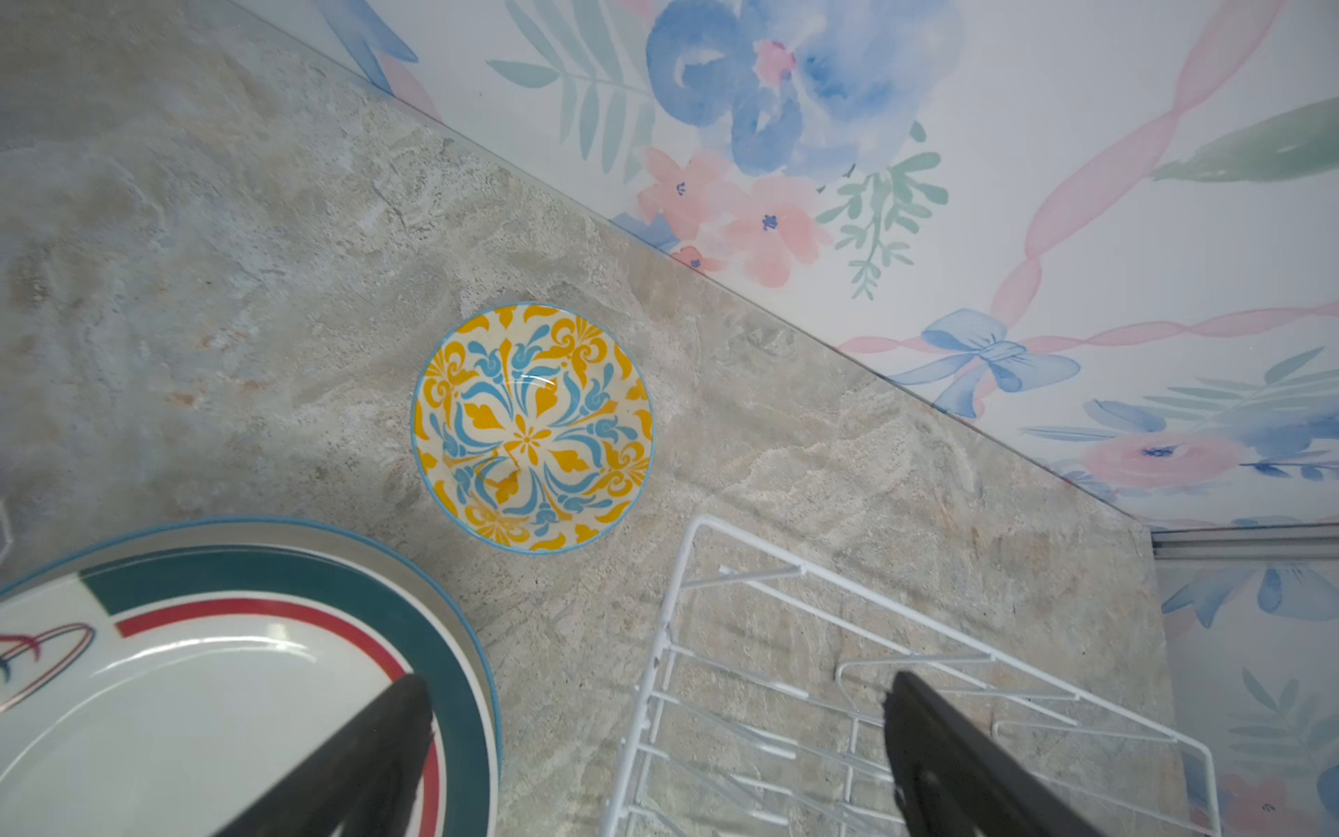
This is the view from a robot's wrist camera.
How far is the yellow-blue patterned bowl from where the picture was taken? Answer in inches.
=> 11.2
Estimate the distance that separates the dish rack at pixel <750, 754> and the yellow-blue patterned bowl at pixel <532, 405>. Answer in inches.
=> 9.9
6 in of clearance, enough for the yellow-blue patterned bowl?
=> Yes.
The dish rack is how far from the camera? Answer in inches.
=> 12.0
